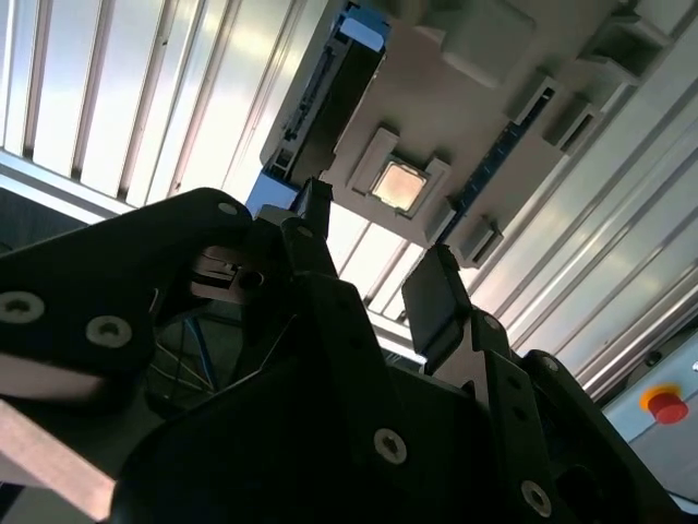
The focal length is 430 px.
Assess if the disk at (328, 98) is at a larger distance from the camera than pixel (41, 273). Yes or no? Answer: Yes
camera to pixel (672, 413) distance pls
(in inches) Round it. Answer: Around 15 in
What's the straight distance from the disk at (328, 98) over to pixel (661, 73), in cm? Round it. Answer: Around 27 cm
